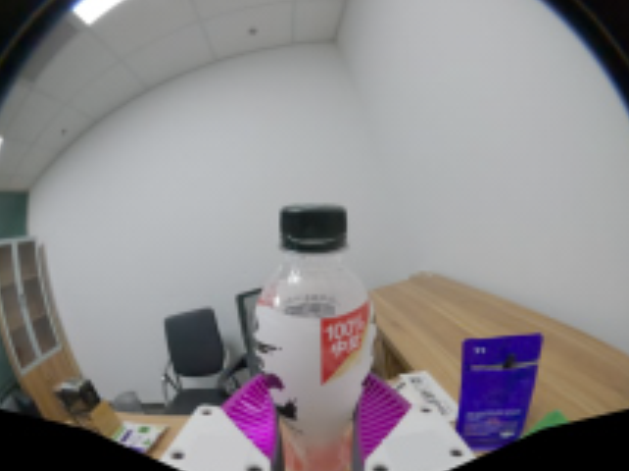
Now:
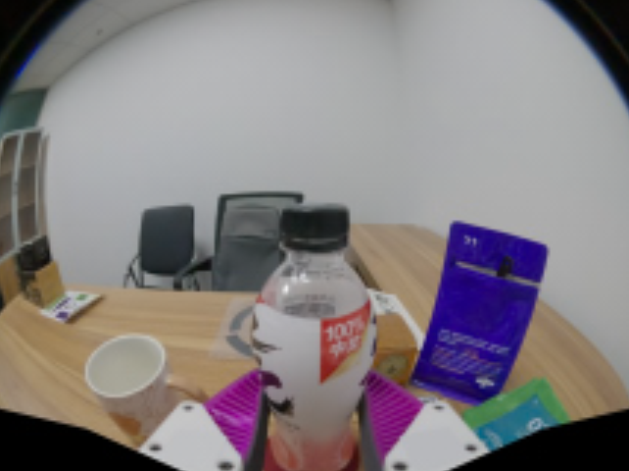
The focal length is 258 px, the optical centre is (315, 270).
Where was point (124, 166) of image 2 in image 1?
[132, 275]
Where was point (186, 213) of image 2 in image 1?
[207, 316]
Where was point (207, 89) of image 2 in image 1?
[193, 188]
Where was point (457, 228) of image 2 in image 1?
[469, 343]
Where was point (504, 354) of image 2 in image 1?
[517, 414]
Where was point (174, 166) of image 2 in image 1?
[183, 270]
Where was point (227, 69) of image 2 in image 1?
[206, 162]
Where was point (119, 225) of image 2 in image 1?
[141, 333]
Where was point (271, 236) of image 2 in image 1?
hidden
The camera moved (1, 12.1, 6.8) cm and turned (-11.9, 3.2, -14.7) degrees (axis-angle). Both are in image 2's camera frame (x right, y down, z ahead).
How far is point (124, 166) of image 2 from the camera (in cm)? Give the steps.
Same point in image 1: (132, 275)
Lens distortion: too large to triangulate
Depth by eye ~ 130.0 cm
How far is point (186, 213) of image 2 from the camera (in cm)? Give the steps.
Same point in image 1: (207, 316)
Lens distortion: too large to triangulate
Depth by eye ~ 124.0 cm
